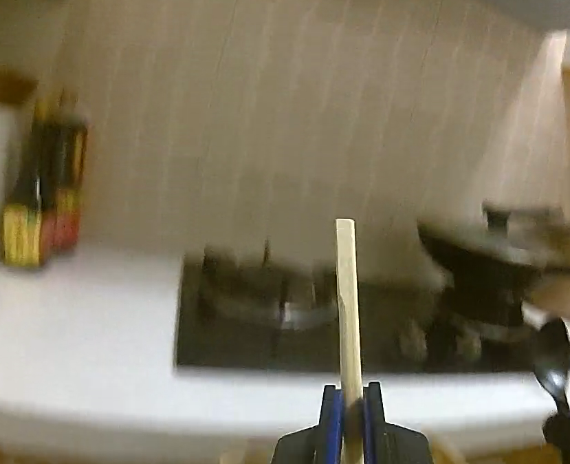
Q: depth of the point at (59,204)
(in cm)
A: 64.4 centimetres.
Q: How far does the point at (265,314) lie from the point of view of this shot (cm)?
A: 58.1 centimetres.
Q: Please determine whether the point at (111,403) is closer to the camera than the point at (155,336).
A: Yes.
